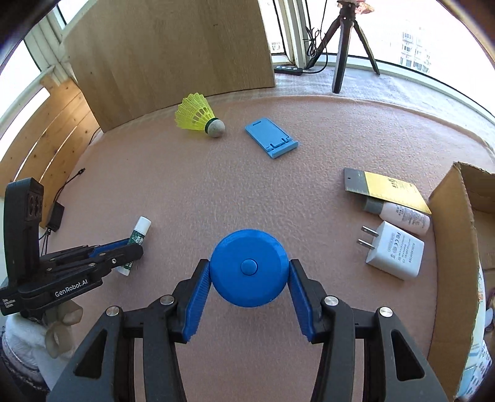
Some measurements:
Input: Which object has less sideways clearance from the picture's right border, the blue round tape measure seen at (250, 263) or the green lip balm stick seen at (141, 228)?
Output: The blue round tape measure.
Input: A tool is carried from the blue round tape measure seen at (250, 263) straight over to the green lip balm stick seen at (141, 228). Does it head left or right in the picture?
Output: Left.
